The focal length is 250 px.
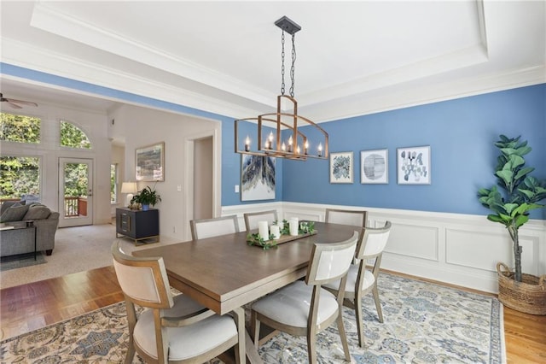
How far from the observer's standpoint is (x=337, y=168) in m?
4.30

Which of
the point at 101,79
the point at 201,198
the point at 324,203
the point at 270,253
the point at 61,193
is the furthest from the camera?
the point at 61,193

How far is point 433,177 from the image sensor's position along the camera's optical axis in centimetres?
335

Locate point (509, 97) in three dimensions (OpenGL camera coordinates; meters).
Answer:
(2.71, 0.96, -2.87)

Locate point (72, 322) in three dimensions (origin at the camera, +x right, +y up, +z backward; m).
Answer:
(-1.85, -1.29, -2.31)

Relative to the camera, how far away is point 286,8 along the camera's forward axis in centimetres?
212

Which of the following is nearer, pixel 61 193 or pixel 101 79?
pixel 101 79

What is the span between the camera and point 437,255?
3314mm

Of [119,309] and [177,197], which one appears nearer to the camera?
[119,309]

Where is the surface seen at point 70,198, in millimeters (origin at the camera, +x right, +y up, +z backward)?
(-6031, -495, -7477)

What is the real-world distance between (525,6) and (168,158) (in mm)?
5549

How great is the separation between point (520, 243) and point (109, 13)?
15.6 feet

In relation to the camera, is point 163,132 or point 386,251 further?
point 163,132

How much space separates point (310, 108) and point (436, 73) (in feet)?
6.11

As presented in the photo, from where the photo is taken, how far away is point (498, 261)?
2918 millimetres

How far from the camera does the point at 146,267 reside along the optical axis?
1.18m

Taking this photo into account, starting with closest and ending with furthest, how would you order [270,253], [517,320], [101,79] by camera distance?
[270,253] < [517,320] < [101,79]

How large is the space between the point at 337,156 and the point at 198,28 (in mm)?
2828

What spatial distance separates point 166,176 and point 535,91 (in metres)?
5.98

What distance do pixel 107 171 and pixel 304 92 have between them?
712cm

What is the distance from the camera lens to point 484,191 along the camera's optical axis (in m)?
2.87

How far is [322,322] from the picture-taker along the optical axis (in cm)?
163

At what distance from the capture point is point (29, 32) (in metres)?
2.16
